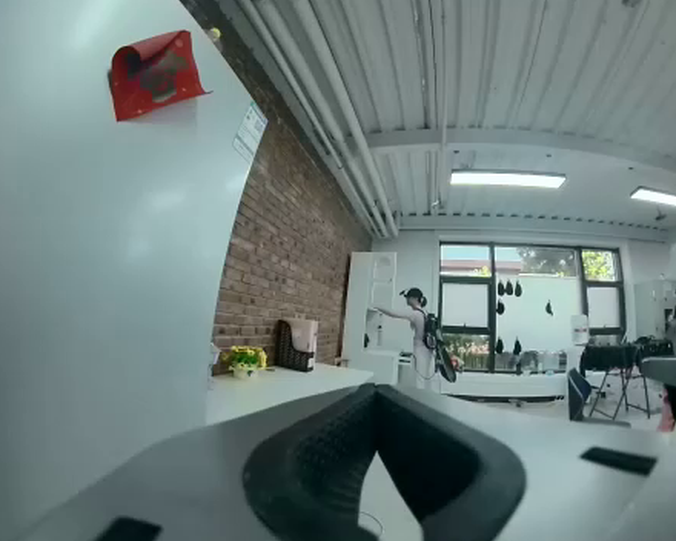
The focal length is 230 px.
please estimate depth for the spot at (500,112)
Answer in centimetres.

152.8 cm.

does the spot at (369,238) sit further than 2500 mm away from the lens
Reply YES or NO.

YES.

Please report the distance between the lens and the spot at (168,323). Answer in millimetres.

324 mm.

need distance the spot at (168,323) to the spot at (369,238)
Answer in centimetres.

372.9 cm.

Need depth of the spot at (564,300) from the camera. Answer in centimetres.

287.9 cm.

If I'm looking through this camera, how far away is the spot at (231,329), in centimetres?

123.6 cm.

